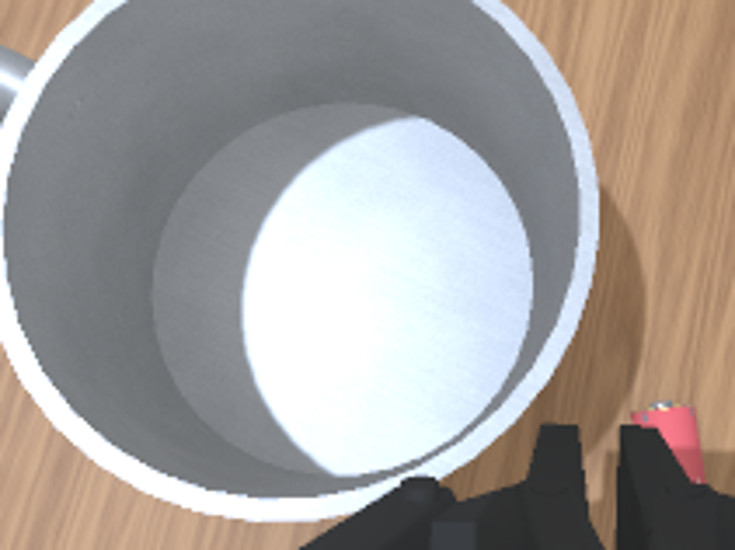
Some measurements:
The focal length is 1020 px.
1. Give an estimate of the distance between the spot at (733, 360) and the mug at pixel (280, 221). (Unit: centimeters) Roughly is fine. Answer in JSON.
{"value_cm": 11}
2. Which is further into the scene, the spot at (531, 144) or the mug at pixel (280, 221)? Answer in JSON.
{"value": "mug at pixel (280, 221)"}
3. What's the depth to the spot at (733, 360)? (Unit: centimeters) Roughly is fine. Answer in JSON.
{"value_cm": 23}
